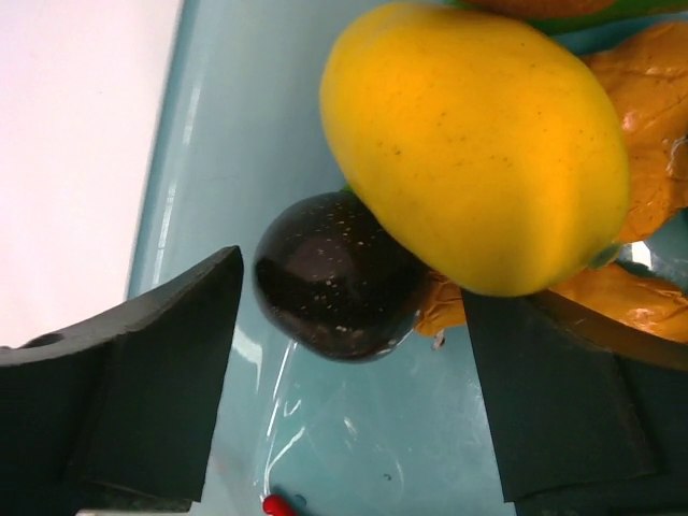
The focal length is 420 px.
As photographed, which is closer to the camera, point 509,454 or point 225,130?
point 509,454

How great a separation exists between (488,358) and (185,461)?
0.278 feet

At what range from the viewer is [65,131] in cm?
27.1

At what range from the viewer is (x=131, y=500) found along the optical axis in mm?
80

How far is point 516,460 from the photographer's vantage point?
0.314 feet

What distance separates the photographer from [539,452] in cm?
8.4

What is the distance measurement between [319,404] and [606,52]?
199 millimetres

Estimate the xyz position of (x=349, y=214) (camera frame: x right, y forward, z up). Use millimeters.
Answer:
(-1, 131, 8)

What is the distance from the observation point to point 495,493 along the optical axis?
0.617 feet

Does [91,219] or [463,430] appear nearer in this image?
[463,430]

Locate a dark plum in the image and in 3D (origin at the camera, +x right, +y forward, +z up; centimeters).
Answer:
[333,285], at (-0.6, 12.5, -1.4)

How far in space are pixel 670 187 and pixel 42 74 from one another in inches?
13.89

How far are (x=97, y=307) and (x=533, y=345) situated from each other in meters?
0.28

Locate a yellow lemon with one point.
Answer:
(473, 145)

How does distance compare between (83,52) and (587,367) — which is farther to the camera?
(83,52)

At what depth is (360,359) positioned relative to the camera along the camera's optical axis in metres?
0.14

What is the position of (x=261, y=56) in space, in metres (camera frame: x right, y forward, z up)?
(-0.047, 0.210, 0.091)

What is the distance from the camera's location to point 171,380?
0.09 m

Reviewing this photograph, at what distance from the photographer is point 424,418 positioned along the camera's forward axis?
198 mm

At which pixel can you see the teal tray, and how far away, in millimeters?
(215, 161), 230 millimeters
